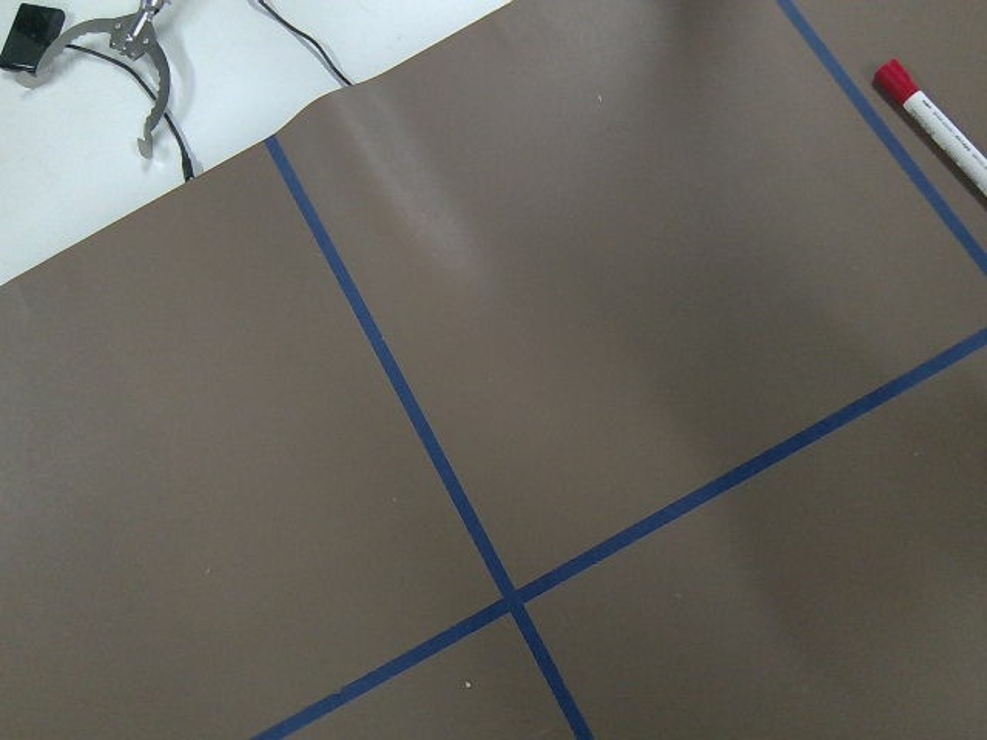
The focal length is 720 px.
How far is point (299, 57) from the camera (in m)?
0.701
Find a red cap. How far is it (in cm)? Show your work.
Position in the image: (892, 76)
Endpoints: (883, 67), (910, 94)
Apparent span = √((910 - 883)² + (94 - 67)²) = 38 px
True span ≈ 2.8 cm
Distance from the camera = focal length × true span / apparent span = 720 × 2.8 / 38 = 53.1 cm
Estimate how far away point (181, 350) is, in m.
0.545
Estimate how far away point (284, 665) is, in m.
0.495
